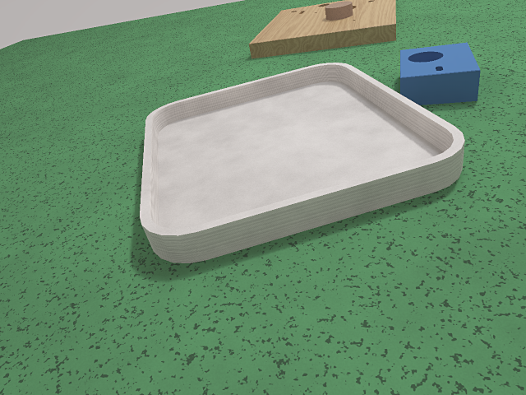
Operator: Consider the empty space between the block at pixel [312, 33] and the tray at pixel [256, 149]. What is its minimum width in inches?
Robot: 5.1
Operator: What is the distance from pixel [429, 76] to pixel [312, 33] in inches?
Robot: 10.1
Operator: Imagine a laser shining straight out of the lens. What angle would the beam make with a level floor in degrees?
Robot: 33
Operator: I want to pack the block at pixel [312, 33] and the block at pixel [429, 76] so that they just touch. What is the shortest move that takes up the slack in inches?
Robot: 5.2
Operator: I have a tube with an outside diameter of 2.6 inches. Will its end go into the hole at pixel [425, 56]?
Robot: no
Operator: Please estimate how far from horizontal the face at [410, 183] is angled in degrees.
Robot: 90
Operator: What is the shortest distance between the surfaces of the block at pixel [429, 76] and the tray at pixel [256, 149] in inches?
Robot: 0.4
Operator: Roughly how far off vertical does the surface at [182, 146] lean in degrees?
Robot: 90
